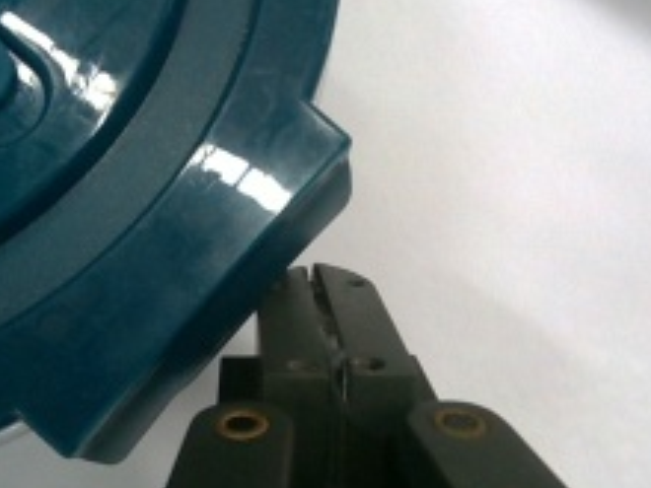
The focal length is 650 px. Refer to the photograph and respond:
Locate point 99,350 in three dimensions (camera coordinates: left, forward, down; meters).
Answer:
(0.028, 0.077, 0.013)

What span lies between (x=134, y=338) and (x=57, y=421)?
0.53 inches

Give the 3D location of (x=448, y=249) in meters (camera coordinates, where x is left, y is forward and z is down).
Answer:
(-0.029, 0.157, 0.002)

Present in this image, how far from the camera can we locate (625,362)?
156 millimetres

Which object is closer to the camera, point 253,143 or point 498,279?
point 253,143

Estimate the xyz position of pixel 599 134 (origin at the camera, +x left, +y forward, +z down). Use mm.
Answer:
(-68, 170, -27)

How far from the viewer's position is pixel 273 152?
86mm

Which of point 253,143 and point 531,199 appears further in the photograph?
point 531,199

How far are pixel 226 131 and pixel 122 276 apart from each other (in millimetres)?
24

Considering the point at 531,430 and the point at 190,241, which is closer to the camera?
the point at 190,241

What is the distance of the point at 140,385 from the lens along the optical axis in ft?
0.25

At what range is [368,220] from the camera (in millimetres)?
156

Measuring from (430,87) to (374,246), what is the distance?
4.4cm

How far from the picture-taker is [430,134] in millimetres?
164

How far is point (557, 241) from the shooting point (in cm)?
16.1

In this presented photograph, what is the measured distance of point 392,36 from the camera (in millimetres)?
169

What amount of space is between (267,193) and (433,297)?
78 millimetres

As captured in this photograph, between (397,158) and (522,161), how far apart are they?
3.1 centimetres

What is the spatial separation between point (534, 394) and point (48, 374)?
112 mm

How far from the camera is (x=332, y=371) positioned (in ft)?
0.26

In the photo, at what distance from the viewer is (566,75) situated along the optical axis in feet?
0.57
